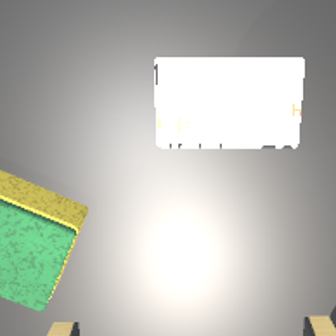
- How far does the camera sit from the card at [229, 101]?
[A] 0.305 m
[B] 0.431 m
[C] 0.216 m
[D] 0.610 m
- A
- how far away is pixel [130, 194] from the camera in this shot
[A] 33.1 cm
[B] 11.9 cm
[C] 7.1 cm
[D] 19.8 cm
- A
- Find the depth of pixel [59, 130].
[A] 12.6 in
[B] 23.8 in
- A
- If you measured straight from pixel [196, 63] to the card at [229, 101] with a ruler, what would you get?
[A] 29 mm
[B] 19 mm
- A
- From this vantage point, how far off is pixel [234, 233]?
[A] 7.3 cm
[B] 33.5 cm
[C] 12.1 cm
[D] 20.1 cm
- B
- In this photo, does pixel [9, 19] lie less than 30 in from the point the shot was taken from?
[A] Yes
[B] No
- A
